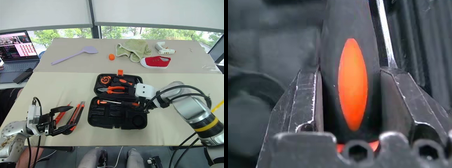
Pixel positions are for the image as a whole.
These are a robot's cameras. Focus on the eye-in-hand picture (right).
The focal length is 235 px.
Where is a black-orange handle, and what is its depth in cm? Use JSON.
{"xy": [350, 61], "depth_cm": 8.0}
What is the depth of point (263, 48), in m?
0.126
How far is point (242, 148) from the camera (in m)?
0.120
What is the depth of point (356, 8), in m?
0.084
